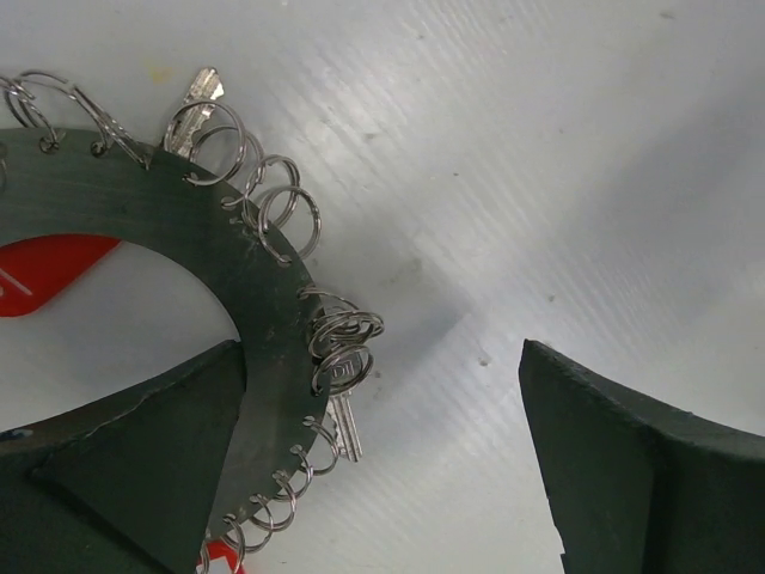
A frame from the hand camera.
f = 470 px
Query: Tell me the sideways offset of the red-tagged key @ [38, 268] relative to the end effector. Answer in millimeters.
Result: Should be 93 millimeters to the left.
